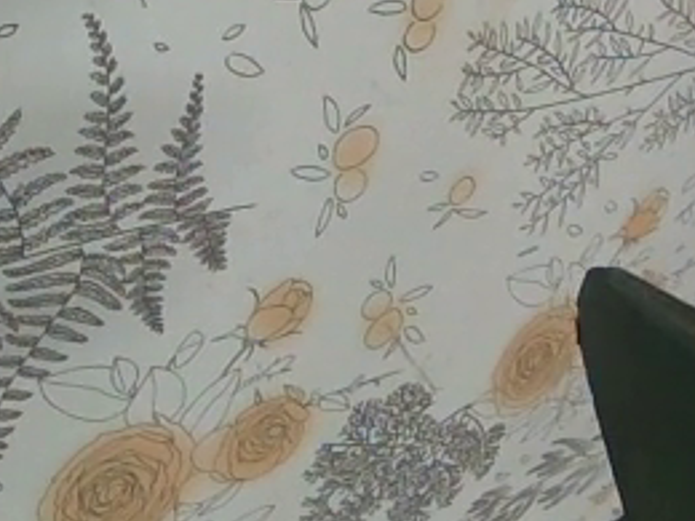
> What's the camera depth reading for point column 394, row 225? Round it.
about 26 centimetres
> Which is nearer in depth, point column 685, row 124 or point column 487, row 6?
point column 487, row 6
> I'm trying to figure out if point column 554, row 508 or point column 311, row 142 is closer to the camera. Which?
point column 311, row 142
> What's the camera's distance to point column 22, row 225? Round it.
about 20 centimetres
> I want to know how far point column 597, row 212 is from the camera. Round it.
about 32 centimetres
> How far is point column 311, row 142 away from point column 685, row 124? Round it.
about 15 centimetres
